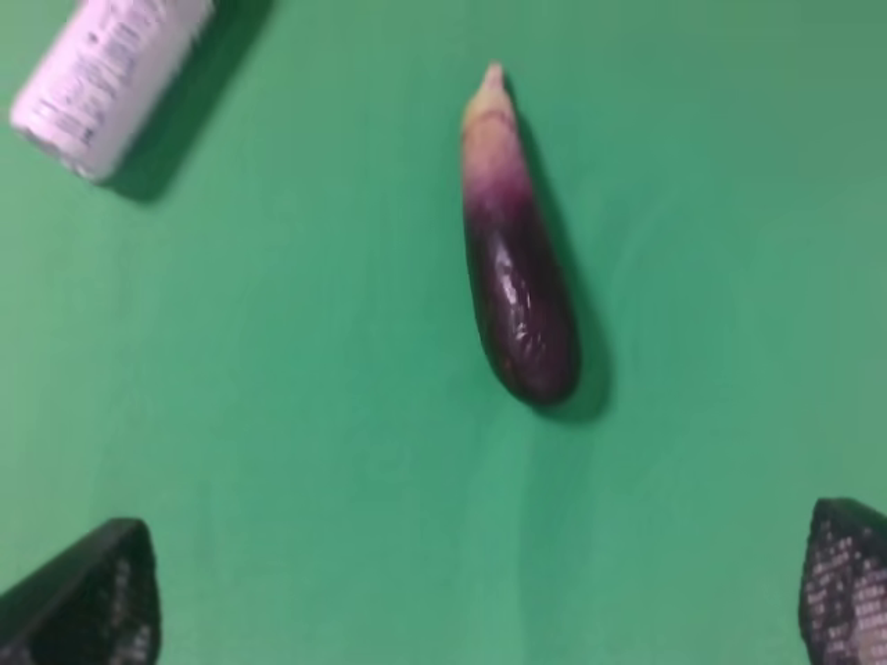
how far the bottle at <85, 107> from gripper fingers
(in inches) Approximately 12.7 inches.
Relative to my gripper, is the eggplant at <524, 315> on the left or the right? Right.
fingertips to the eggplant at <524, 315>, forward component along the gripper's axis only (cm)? Approximately 22.8 centimetres.
